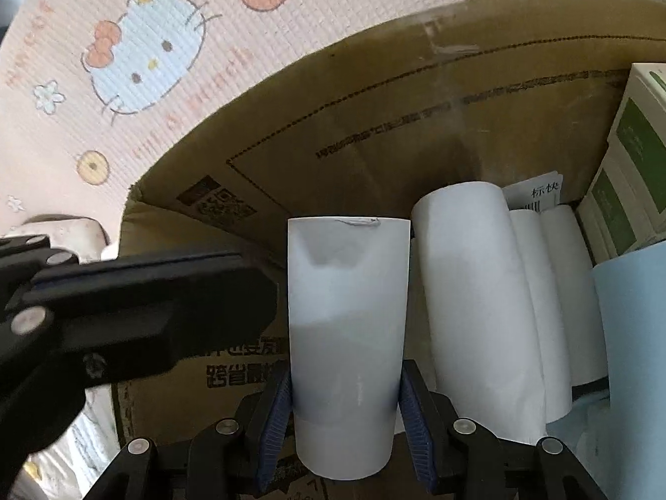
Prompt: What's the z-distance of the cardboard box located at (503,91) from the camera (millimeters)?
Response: Around 77 mm

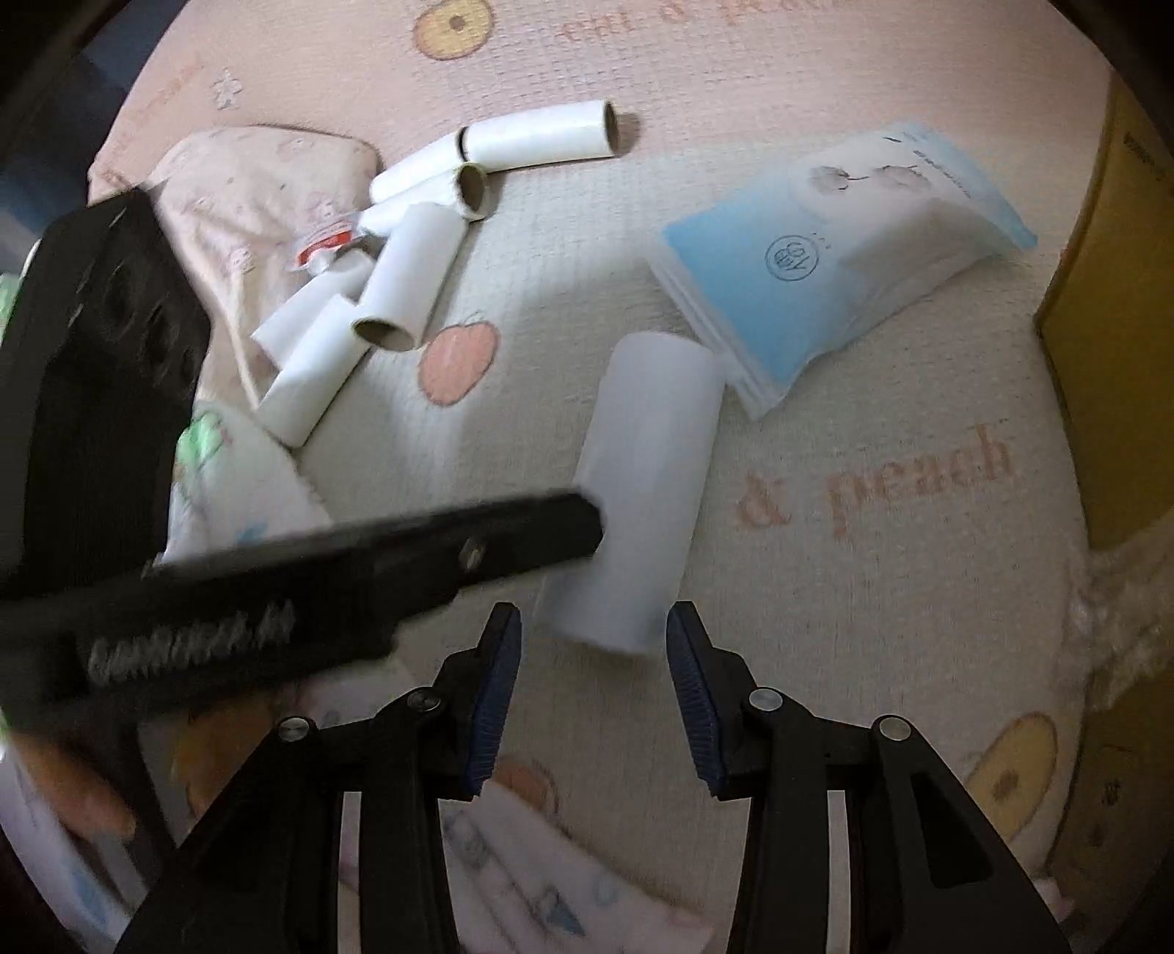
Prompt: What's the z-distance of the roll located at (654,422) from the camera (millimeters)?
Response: Around 136 mm

